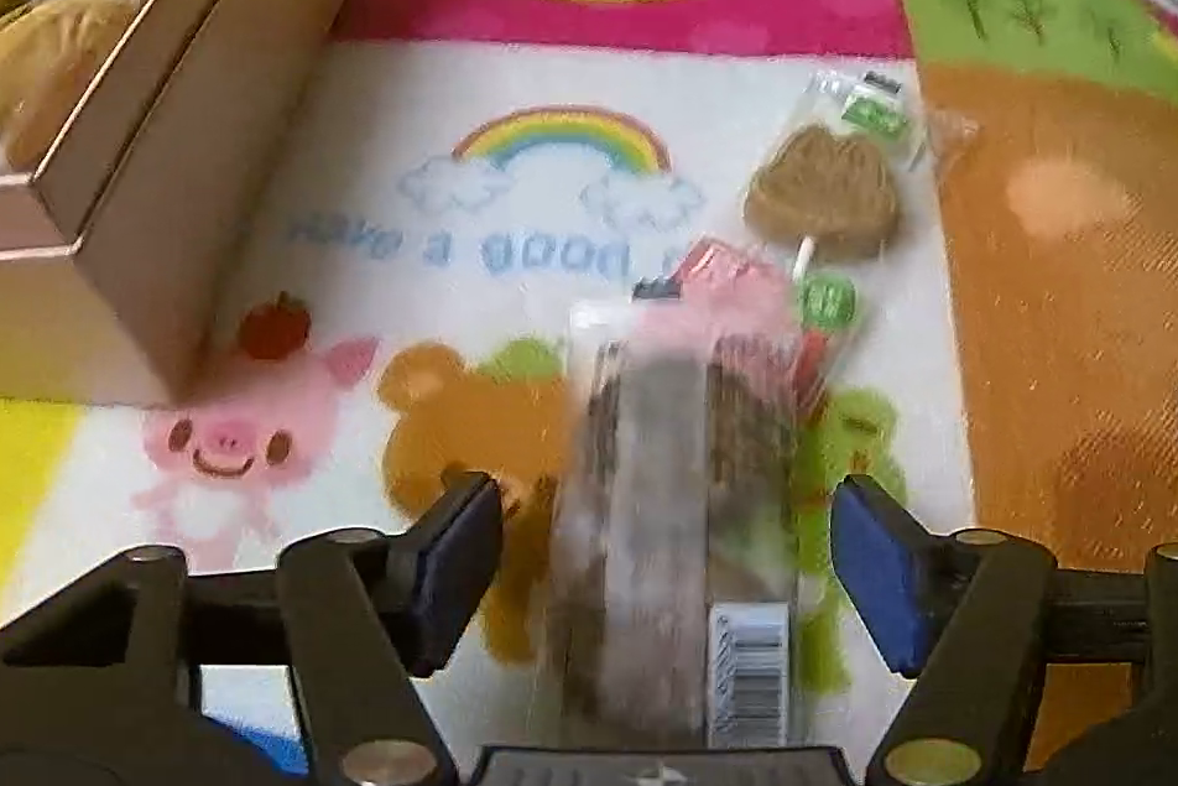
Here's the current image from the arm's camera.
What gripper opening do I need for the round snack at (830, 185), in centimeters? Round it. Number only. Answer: 3
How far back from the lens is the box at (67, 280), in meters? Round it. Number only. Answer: 0.15
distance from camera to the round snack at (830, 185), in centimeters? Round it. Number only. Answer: 22
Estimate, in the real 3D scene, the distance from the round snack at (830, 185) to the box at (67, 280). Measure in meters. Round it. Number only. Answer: 0.17
